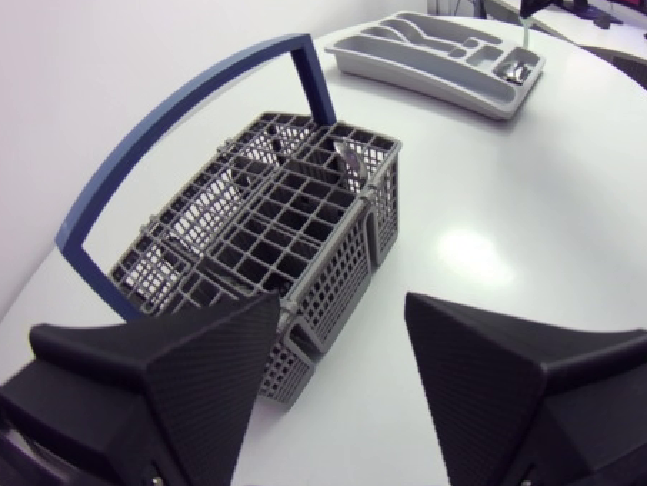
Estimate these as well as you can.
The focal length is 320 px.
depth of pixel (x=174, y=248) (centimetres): 22
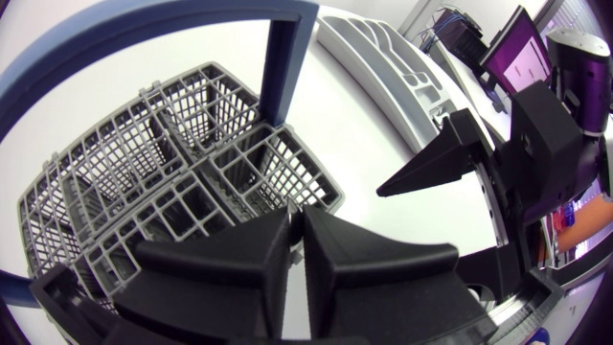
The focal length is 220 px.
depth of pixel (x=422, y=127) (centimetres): 38
